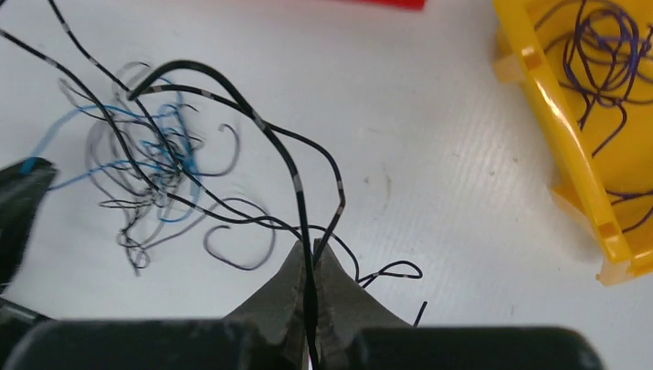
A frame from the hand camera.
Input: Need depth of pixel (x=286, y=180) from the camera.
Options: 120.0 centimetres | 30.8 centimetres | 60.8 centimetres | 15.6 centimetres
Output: 30.8 centimetres
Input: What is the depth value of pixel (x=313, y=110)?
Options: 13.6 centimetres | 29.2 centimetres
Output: 29.2 centimetres
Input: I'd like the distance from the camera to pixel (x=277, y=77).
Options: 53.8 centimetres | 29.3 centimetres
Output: 29.3 centimetres
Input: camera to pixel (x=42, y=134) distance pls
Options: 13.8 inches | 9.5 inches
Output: 13.8 inches
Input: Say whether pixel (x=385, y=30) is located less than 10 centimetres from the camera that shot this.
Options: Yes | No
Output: No
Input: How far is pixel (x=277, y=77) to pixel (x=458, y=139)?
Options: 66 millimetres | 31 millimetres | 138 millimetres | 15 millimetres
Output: 138 millimetres
